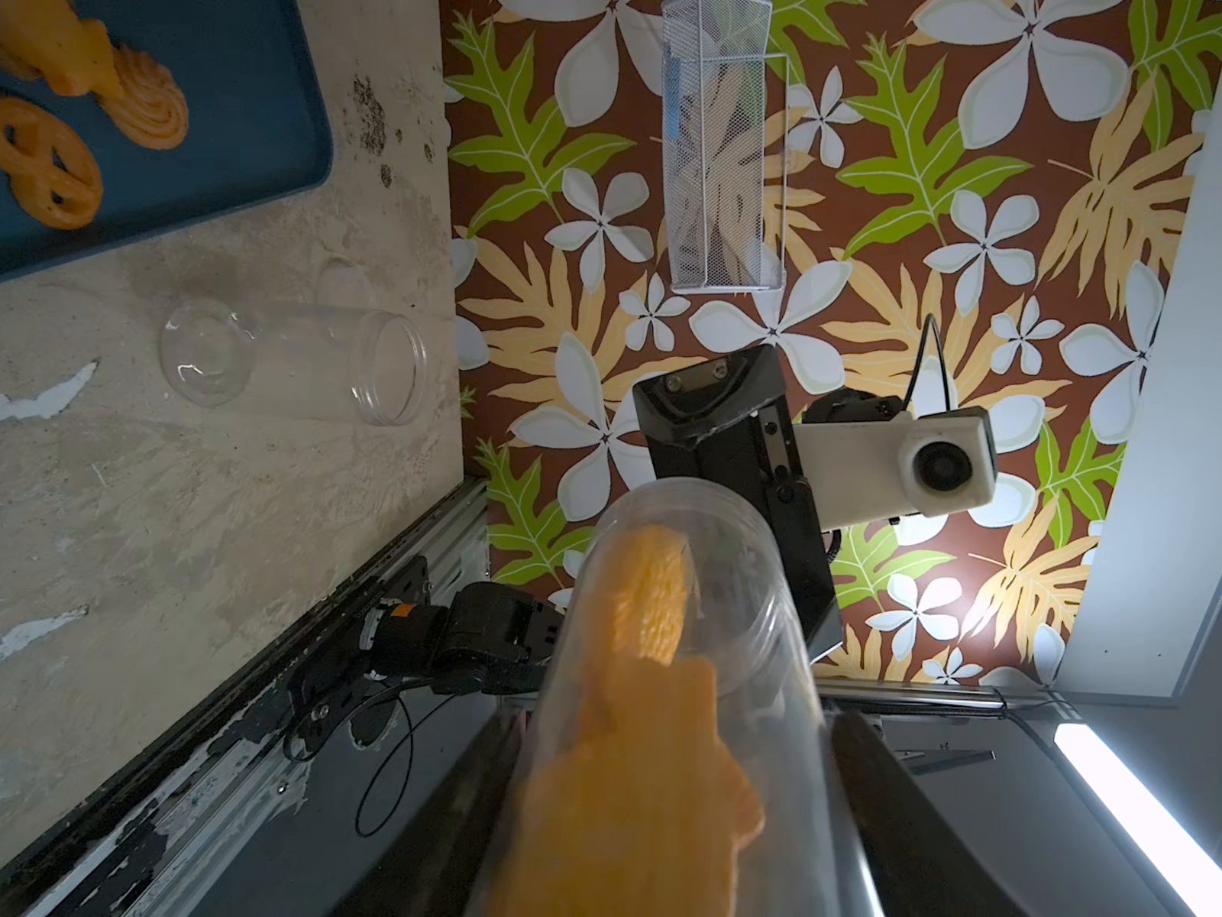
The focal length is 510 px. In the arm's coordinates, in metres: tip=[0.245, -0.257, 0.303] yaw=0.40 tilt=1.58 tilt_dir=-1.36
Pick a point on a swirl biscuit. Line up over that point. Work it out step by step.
Swirl biscuit: pixel (147, 105)
Where the gripper would land: left of the picture
Gap right in the picture ≈ 0.062 m
Gap up in the picture ≈ -0.254 m
Picture right, in the arm's axes = (cos(yaw), sin(yaw)) = (cos(0.40), sin(0.40)) = (0.921, 0.389)
Picture up, in the arm's axes = (-sin(yaw), cos(yaw)) = (-0.389, 0.921)
Move = gap right * picture right + gap up * picture up = 0.062 * (0.921, 0.389) + (-0.254) * (-0.389, 0.921) = (0.156, -0.210) m
New position = tip + move = (0.245, -0.257) + (0.156, -0.210) = (0.401, -0.467) m
Length of the move = sqrt(0.156^2 + (-0.210)^2) = 0.262 m
Lined up already (within 0.02 m)? 0.262 >= 0.02, so no
